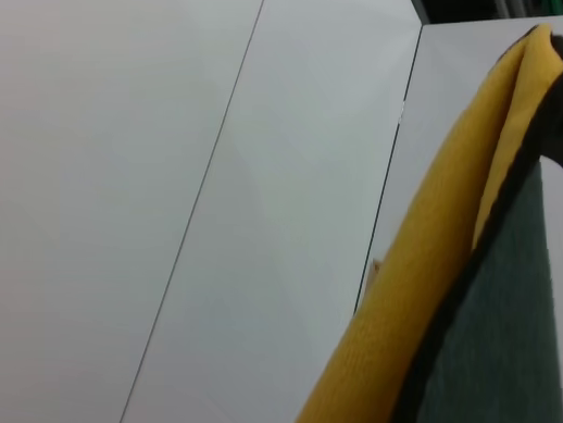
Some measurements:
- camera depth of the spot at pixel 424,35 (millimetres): 1192
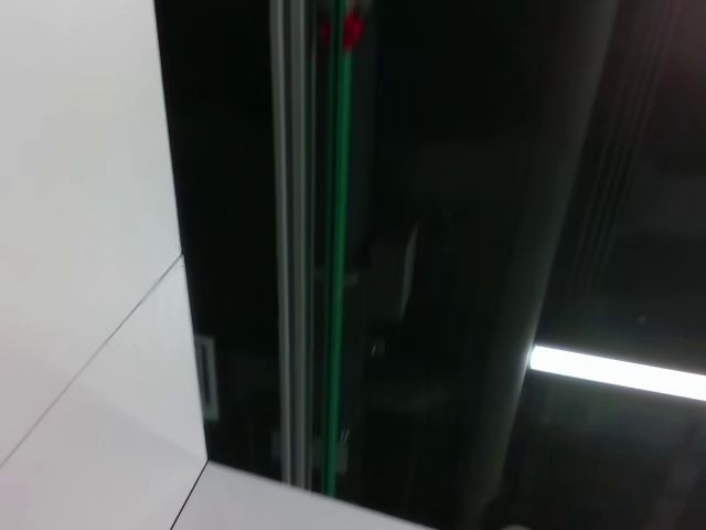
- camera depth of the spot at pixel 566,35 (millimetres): 2268
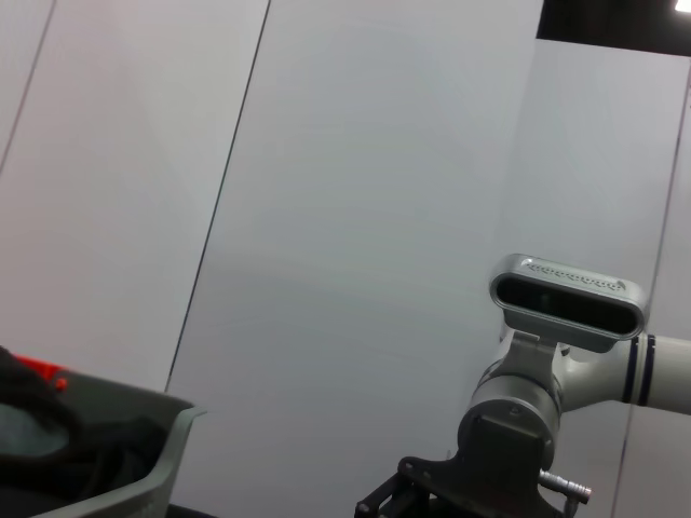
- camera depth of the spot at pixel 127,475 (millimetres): 368
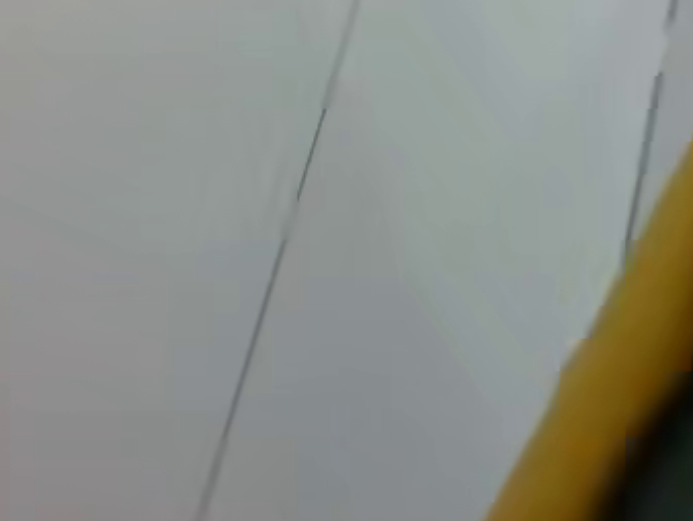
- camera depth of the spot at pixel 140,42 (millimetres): 595
